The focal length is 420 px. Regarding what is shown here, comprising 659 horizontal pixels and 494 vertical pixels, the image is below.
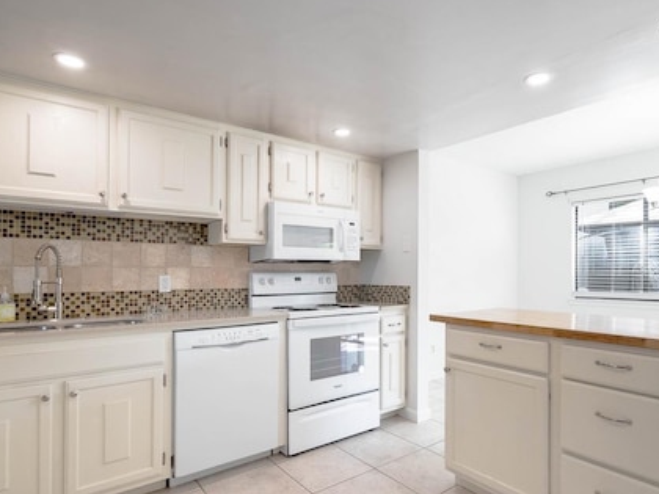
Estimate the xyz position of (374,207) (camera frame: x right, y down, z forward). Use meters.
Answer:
(0.39, -0.32, 3.56)

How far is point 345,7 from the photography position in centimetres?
167

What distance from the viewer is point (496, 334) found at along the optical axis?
6.36 feet

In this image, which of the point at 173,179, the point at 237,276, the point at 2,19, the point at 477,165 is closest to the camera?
the point at 2,19

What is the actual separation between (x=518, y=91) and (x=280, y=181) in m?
1.62

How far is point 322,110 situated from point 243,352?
1.54 m

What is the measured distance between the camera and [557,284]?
471cm

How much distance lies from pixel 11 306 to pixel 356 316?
1972 millimetres

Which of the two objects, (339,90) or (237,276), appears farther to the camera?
(237,276)

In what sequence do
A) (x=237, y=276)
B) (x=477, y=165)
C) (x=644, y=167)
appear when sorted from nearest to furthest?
(x=237, y=276), (x=644, y=167), (x=477, y=165)

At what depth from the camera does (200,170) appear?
2.73 metres

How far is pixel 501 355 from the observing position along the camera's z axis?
1.90 metres

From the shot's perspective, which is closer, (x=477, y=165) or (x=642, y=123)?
(x=642, y=123)

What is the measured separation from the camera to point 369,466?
2.47m

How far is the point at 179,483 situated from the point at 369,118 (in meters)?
2.44

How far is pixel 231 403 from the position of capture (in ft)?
8.06

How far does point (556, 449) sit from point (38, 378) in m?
2.30

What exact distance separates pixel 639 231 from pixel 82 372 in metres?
4.90

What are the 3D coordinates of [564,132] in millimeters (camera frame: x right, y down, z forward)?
(2043, -986, 3576)

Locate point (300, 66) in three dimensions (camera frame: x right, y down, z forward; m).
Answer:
(-0.13, -0.87, 2.15)

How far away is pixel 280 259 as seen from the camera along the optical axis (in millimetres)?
2958

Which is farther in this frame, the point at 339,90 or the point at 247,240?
the point at 247,240

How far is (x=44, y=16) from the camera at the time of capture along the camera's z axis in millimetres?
1797
